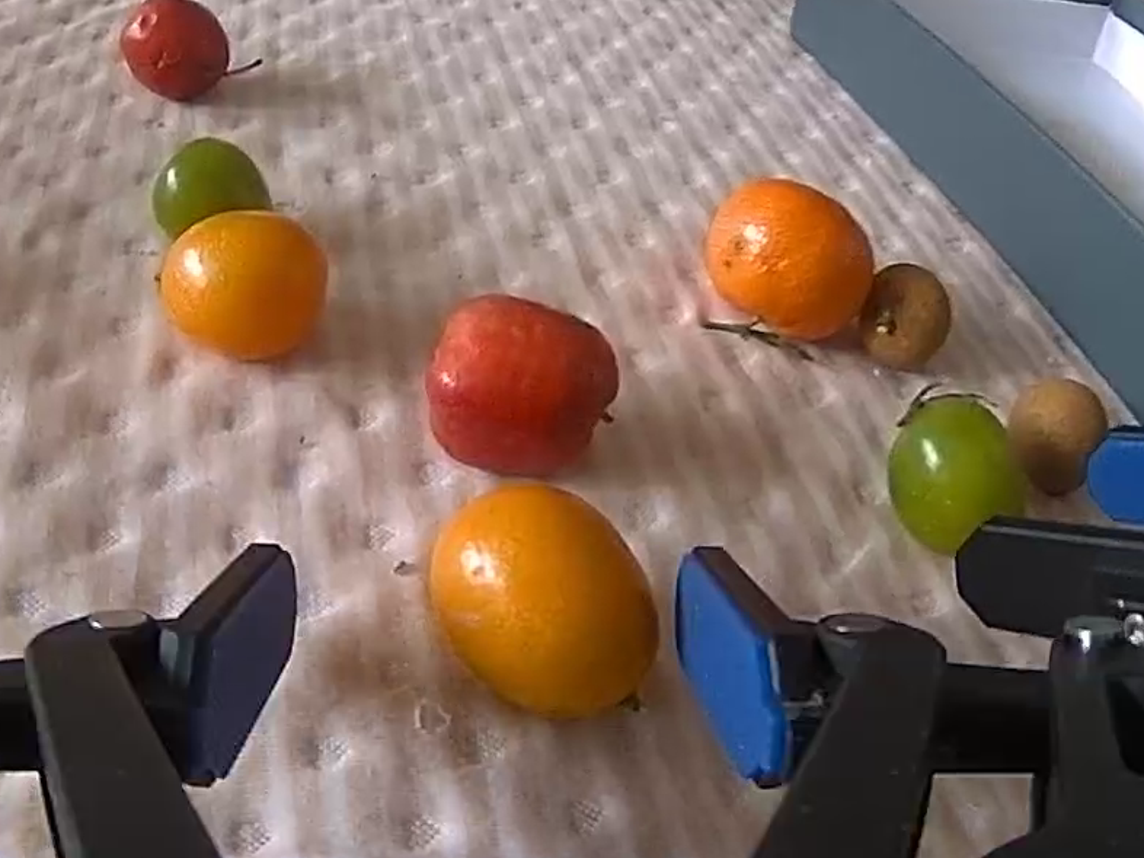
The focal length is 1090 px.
(1) Width of the orange fruit at (534, 589) please.
Solution: 0.031 metres.
